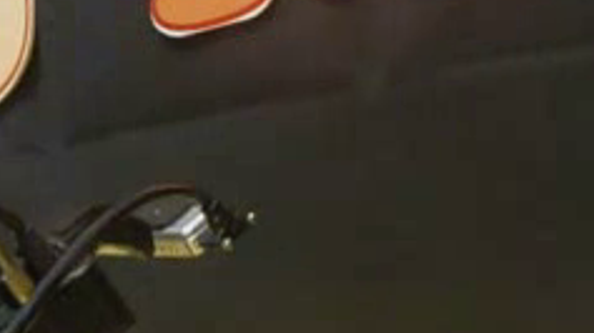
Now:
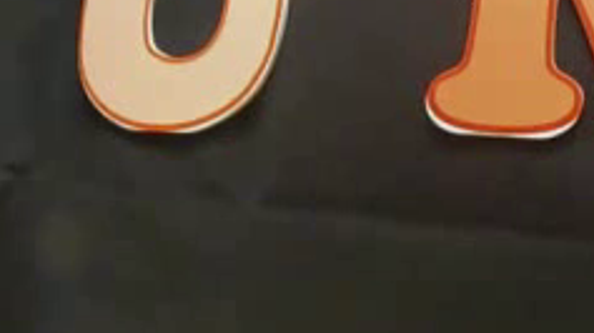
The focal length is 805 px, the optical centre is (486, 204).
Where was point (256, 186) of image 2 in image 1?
[57, 133]
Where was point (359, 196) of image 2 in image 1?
[131, 114]
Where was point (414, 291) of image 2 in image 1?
[198, 183]
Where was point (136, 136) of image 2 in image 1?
out of view
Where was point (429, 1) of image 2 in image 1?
out of view
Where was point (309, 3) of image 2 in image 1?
out of view
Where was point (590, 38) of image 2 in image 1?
out of view
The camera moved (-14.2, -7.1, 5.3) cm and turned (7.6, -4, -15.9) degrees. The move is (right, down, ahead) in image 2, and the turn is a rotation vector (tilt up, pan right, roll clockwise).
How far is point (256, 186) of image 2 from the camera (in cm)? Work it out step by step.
Match in image 1: (57, 133)
Lens distortion: too large to triangulate
Depth ≈ 67.5 cm
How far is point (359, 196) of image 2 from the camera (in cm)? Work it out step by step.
Match in image 1: (131, 114)
Lens distortion: too large to triangulate
Depth ≈ 64.3 cm
